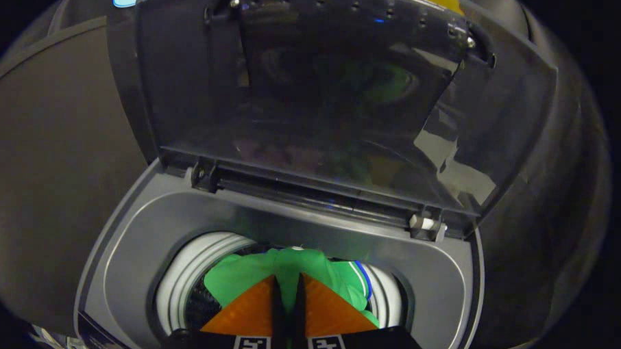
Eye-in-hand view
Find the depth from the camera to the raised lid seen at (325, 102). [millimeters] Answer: I'd estimate 159mm.
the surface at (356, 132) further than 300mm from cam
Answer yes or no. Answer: No.
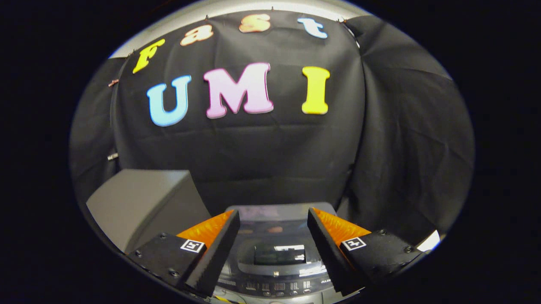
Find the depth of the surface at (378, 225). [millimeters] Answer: I'd estimate 572mm.
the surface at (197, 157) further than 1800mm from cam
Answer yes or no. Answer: No.
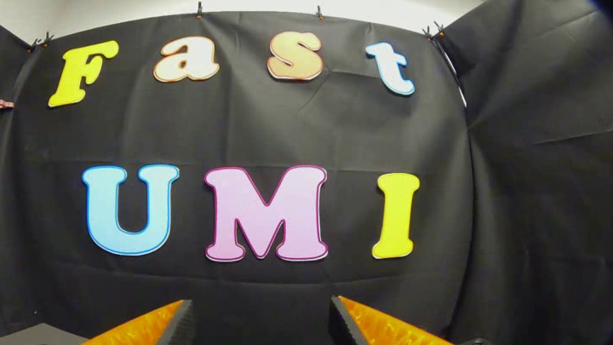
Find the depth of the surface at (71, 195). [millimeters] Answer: I'd estimate 654mm.
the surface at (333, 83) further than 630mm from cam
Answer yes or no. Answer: Yes.
